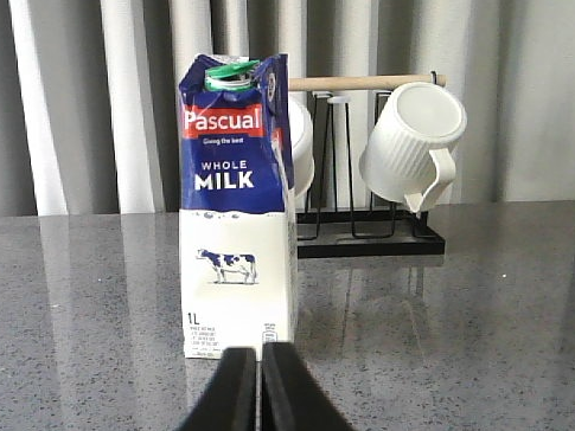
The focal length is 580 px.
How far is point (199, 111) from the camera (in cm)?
34.4
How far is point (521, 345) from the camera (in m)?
0.42
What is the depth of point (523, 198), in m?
0.81
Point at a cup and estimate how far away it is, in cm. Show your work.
Pixel: (407, 166)
Edges: (391, 200), (444, 89)
Size in the image = √((444 − 391)² + (200 − 89)²) = 123 px
Real size ≈ 11.9 cm
Depth = focal length × real size / size in the image = 580 × 11.9 / 123 = 56.1 cm
